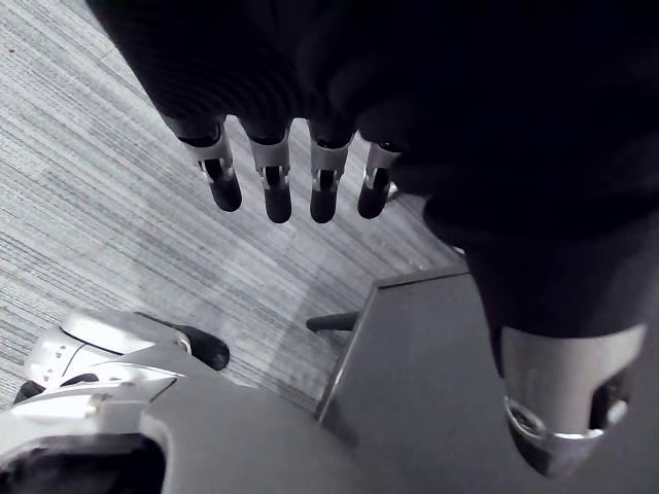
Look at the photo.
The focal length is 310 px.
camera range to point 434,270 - 371mm
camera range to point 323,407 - 400mm
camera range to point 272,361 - 599mm
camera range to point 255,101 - 80mm
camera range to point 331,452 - 125mm
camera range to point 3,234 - 427mm
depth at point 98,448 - 126mm
